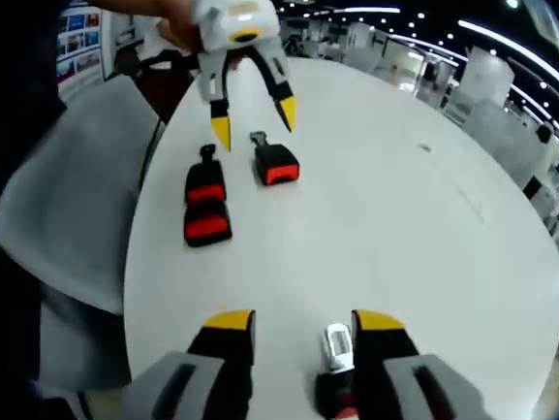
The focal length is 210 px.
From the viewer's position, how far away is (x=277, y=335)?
15.4 cm

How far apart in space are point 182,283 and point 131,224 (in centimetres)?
15.8

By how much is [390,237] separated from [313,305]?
5.20 inches

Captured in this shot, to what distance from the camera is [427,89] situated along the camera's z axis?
3.22m

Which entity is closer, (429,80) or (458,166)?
(458,166)

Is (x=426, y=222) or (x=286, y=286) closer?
(x=286, y=286)

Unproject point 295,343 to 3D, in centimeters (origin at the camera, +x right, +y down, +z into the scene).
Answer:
(1.2, 11.4, 14.9)

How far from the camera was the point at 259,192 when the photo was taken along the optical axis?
26.8 cm

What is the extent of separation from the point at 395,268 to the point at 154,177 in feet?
1.20

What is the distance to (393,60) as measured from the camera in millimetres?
3449

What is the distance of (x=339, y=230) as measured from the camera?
0.23 m

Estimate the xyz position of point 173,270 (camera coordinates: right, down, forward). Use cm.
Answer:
(-11.3, 6.1, 19.0)

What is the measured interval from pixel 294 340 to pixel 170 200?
23.1 centimetres

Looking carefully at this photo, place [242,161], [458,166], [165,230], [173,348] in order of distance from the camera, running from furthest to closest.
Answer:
[458,166]
[242,161]
[165,230]
[173,348]

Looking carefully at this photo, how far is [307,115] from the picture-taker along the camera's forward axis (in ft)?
1.48

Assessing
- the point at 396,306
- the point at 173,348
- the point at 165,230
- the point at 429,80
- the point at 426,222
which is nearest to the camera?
the point at 173,348

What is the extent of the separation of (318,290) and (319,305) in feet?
0.05

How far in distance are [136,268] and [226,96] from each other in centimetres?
22.2

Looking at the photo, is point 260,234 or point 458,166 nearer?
point 260,234

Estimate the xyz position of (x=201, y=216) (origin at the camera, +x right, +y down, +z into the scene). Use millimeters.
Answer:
(-80, 6, 201)

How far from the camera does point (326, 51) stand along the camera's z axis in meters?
3.73

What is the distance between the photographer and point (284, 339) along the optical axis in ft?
0.50

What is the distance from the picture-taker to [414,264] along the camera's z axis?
20.1cm
